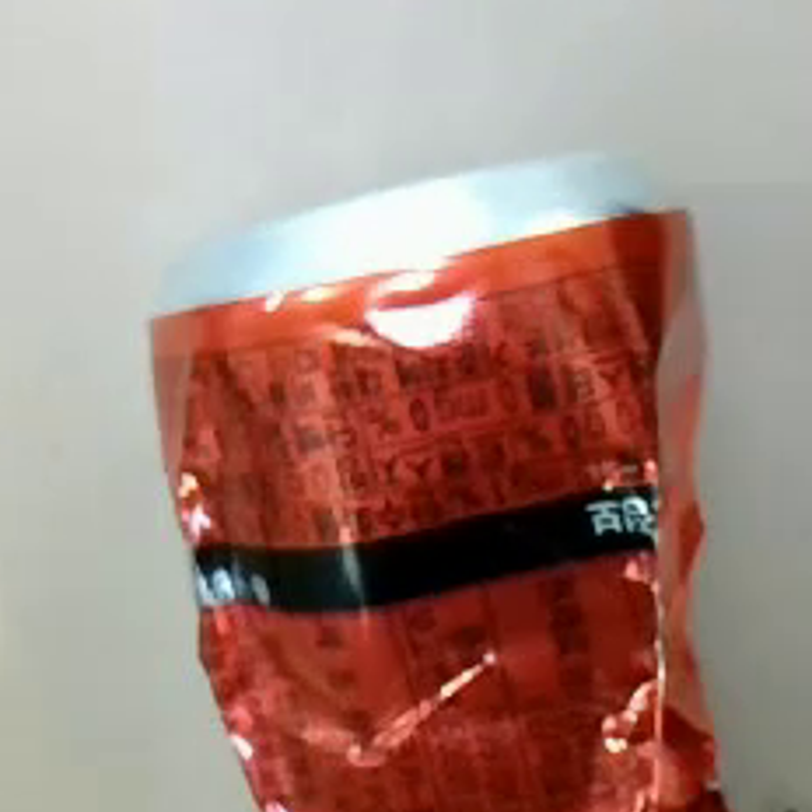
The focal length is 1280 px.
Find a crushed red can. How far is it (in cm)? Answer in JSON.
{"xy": [425, 386], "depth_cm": 9.7}
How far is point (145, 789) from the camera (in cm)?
15.2
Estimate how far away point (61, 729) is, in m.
0.150
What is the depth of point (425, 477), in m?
0.098
